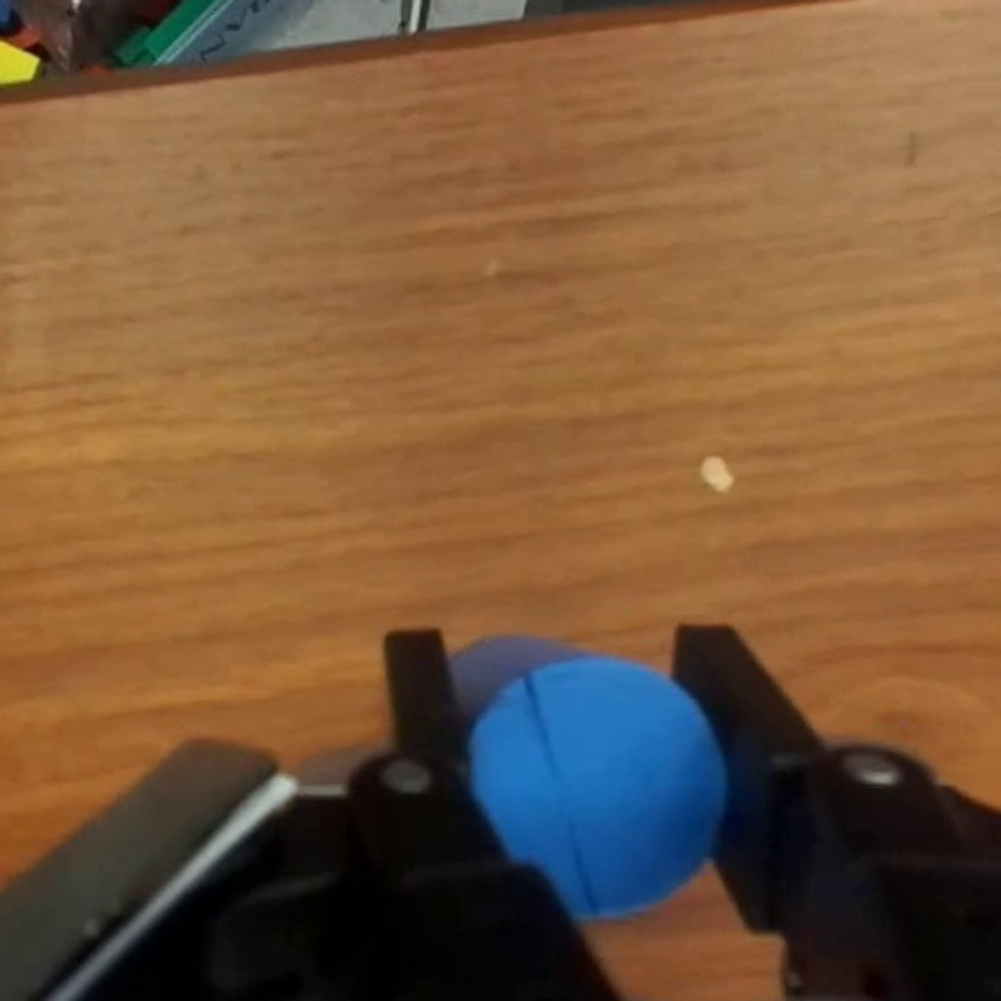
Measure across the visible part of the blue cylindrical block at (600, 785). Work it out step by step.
True size ≈ 3.0 cm
Edges: (572, 647), (627, 915)
Apparent size = √((627 − 572)² + (915 − 647)²) = 274 px
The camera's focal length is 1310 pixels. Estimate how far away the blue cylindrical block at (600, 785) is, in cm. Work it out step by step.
Depth = focal length × true size / apparent size = 1310 × 3.0 / 274 = 14.3 cm
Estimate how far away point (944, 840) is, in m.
0.114
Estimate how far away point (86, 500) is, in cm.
22.2
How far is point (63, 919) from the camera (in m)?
0.104
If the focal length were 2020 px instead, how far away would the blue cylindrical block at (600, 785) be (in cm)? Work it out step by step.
Depth = focal length × true size / apparent size = 2020 × 3.0 / 274 = 22.1 cm
